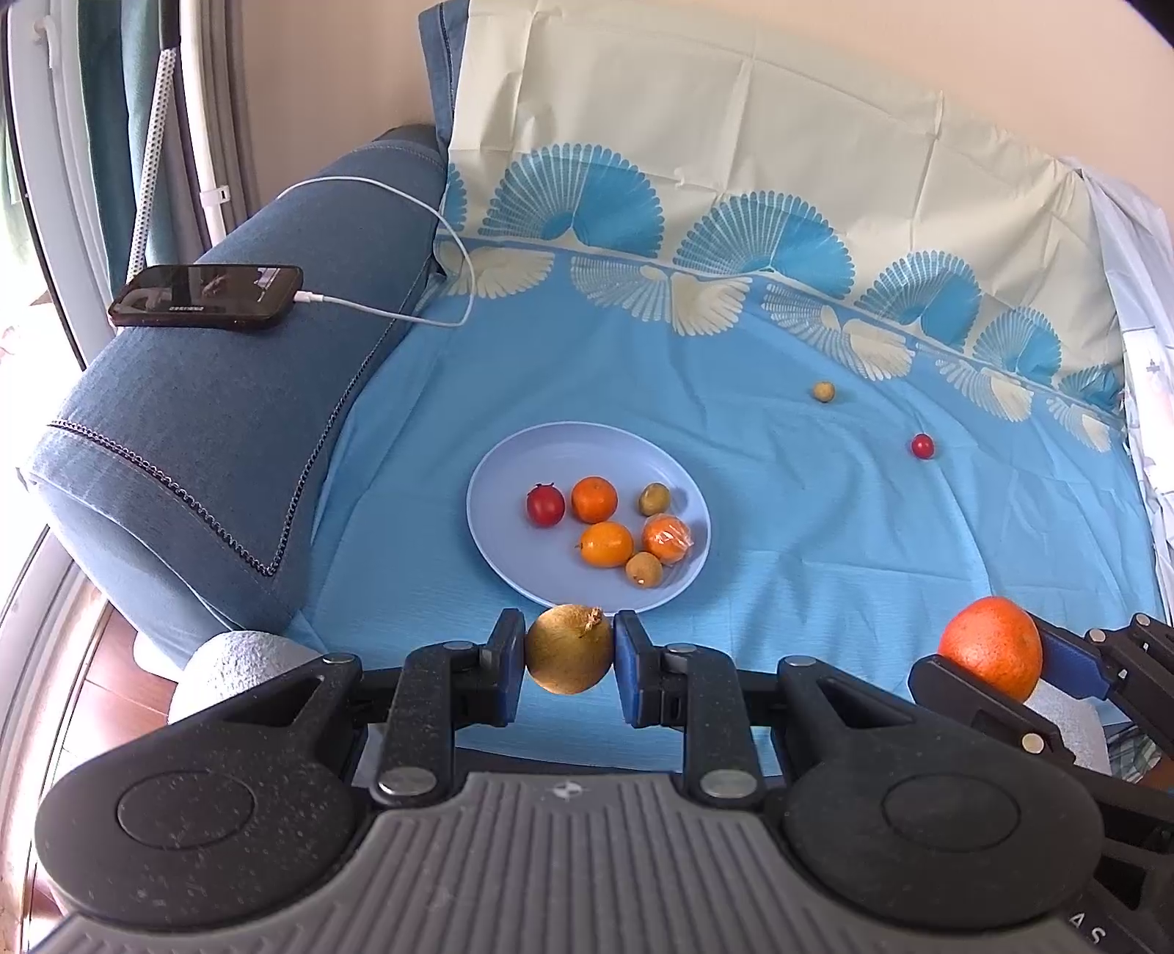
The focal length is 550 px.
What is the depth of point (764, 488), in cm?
50.3
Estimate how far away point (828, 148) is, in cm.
61.2
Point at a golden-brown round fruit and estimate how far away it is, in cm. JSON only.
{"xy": [569, 641], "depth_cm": 12.9}
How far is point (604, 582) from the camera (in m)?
0.41
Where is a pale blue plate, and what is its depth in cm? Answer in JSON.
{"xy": [540, 561], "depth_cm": 41.2}
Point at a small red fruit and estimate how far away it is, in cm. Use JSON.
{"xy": [544, 501], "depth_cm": 42.8}
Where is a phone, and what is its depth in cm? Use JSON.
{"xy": [165, 296], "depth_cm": 31.5}
